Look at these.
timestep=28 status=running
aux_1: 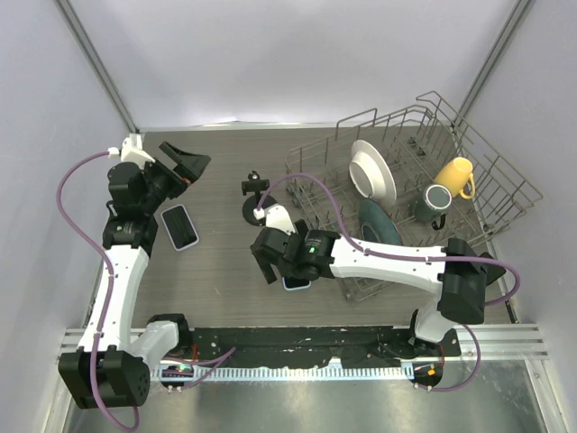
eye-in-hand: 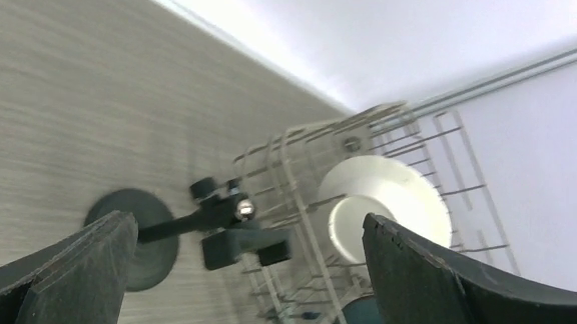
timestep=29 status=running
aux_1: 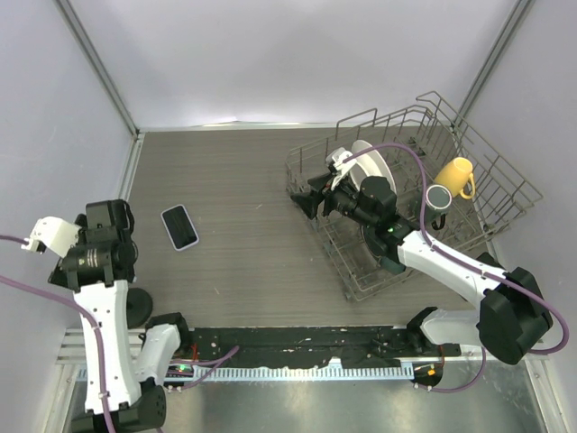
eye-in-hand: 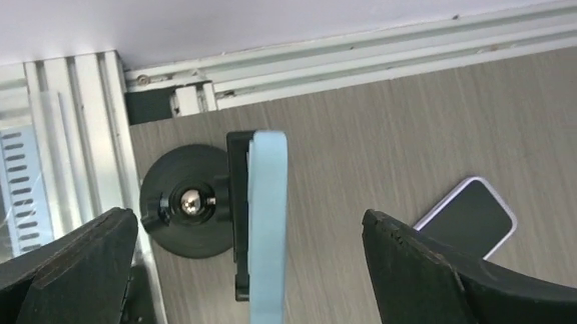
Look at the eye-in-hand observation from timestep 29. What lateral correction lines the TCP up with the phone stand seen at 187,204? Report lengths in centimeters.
Left: 6.2 centimeters.
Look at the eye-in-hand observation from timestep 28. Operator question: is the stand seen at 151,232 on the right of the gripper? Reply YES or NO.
NO.
